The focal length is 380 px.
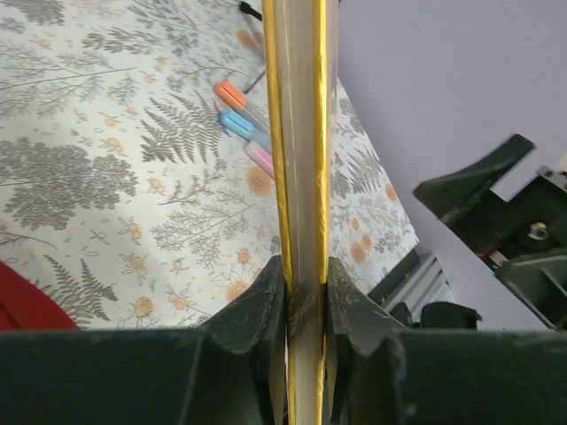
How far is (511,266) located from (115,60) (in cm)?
46.1

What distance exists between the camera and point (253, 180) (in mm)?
541

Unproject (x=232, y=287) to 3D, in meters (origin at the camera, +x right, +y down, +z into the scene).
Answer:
(-0.059, 0.088, 0.454)

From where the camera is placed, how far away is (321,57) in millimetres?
78

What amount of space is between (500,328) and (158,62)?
825mm

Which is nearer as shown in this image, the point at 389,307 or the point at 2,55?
the point at 2,55

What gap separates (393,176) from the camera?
0.839 metres

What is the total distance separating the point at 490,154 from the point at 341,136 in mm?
444

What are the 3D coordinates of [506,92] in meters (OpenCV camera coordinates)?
(0.408, -0.220, 0.664)

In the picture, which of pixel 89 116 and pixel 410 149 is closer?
pixel 89 116

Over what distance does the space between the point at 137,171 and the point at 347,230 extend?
1.164 ft

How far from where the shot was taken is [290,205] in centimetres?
9.6

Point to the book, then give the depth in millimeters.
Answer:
[301, 133], 86 millimeters

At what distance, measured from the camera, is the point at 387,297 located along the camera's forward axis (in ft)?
2.246

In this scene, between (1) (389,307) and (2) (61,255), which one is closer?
(2) (61,255)

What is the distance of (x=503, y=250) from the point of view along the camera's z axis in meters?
0.304

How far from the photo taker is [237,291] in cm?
45.7

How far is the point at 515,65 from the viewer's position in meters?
0.644
